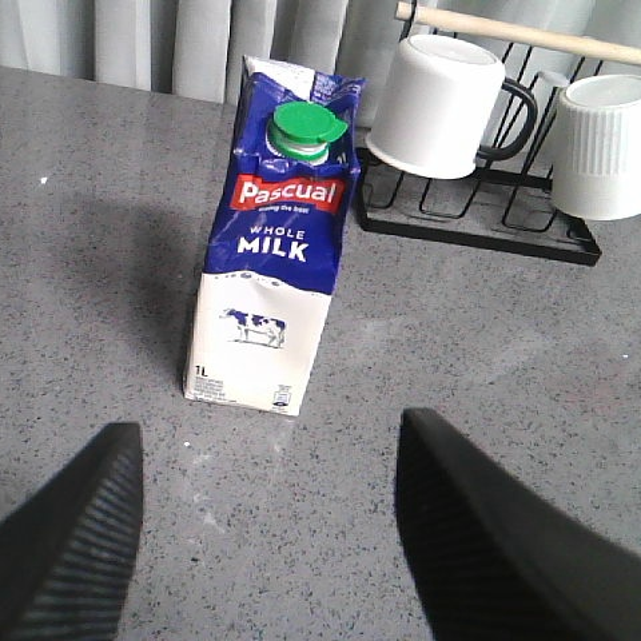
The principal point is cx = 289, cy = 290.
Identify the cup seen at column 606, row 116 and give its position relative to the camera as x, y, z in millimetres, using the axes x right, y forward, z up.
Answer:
[247, 513, 135]
